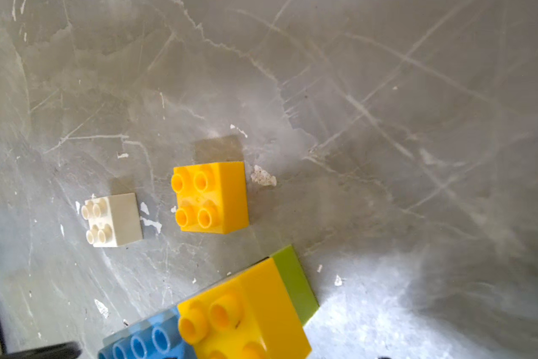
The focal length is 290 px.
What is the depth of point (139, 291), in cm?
21.4
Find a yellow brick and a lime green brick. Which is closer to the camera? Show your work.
Yellow brick: pixel (239, 322), depth ≈ 9.2 cm
Lime green brick: pixel (287, 262), depth ≈ 12.7 cm
Comparison: 9.2 < 12.7
Answer: yellow brick
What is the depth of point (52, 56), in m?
0.23
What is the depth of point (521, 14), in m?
0.09
